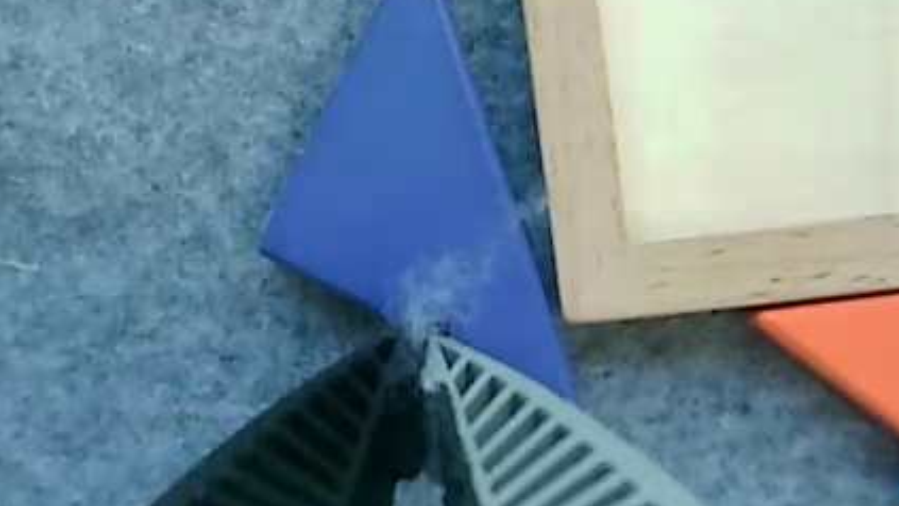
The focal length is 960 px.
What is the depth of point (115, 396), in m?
0.13
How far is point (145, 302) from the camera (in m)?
0.13
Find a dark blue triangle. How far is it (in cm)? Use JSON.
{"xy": [409, 198], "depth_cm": 12.1}
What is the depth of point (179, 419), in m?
0.13
